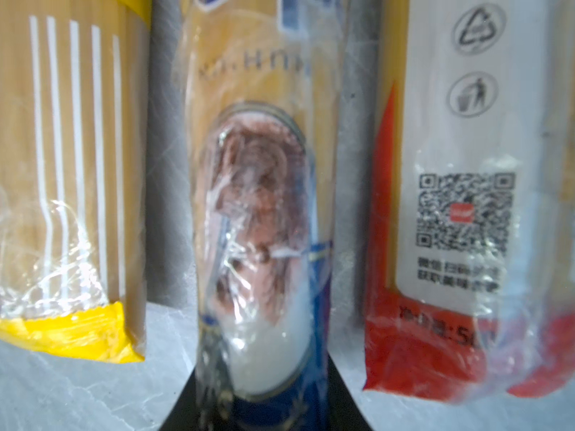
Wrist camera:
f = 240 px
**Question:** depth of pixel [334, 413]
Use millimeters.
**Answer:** 65mm

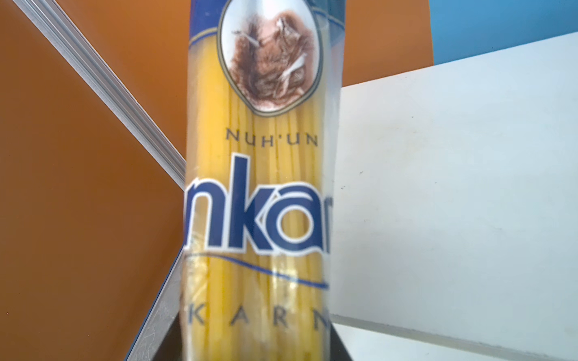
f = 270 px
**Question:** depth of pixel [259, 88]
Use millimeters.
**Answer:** 72mm

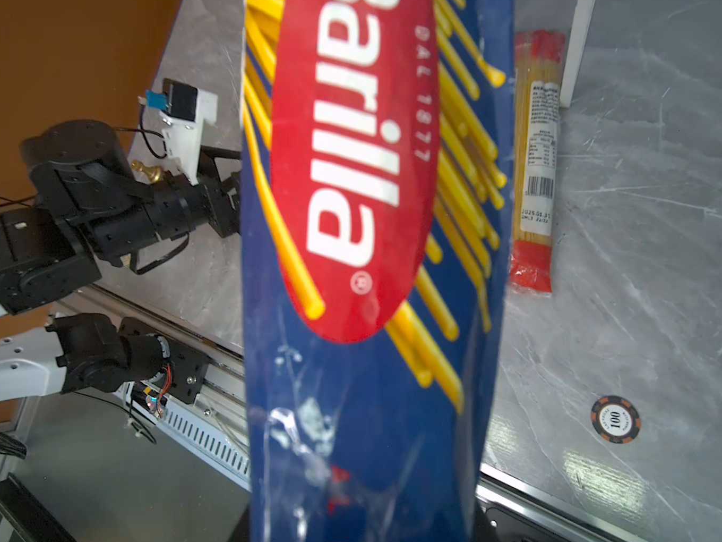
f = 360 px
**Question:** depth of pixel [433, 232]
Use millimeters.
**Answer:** 60mm

